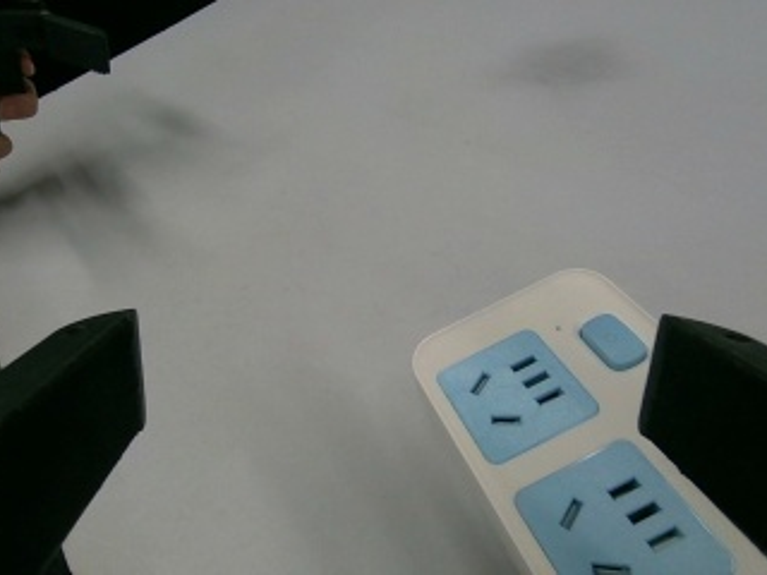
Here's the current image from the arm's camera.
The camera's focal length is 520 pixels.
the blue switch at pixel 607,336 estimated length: 0.018 metres
